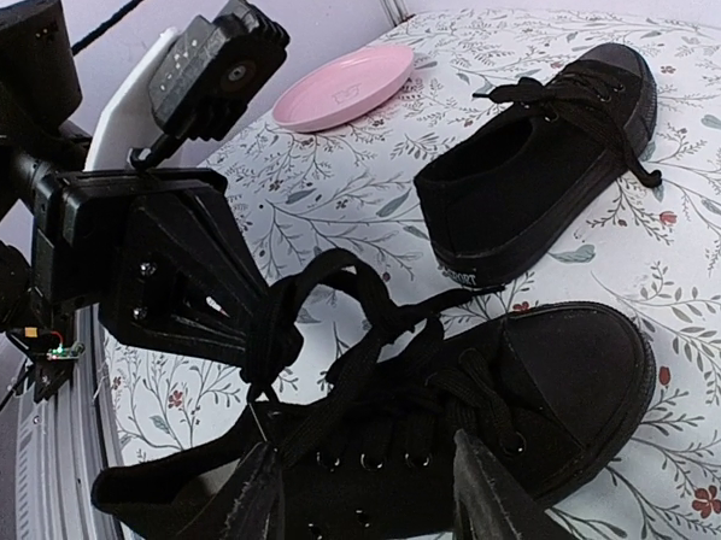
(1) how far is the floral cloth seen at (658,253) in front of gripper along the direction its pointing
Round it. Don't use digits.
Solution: Eleven centimetres.
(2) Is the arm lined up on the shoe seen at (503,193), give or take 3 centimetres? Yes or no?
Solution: No.
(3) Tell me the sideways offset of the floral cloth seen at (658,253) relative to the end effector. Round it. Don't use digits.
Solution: Sixteen centimetres to the right.
